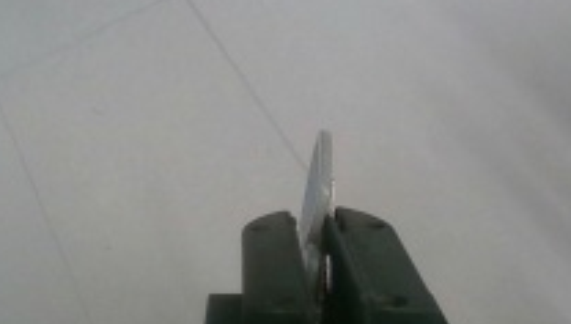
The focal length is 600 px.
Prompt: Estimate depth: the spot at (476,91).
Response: 23.3 cm

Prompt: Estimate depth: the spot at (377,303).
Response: 7.4 cm

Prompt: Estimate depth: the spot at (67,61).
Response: 25.5 cm

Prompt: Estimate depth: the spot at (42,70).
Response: 25.4 cm

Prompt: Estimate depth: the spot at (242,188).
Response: 21.8 cm

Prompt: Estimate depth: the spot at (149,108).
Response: 23.9 cm

